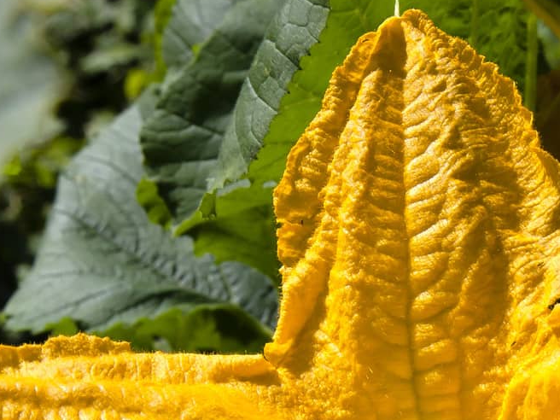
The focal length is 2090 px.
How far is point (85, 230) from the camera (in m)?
0.609
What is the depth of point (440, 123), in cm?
37.9
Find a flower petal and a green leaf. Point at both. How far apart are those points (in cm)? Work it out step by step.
Flower petal: at (417, 261), depth ≈ 38.6 cm
Green leaf: at (126, 253), depth ≈ 60.0 cm
Offset in the image plane ≈ 8.0 cm
Depth offset = 60.0 - 38.6 = 21.4 cm
Total distance = √(offset in the image plane² + depth offset²) = √(8.0² + 21.4²) = 22.8 cm
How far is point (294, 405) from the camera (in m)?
0.394
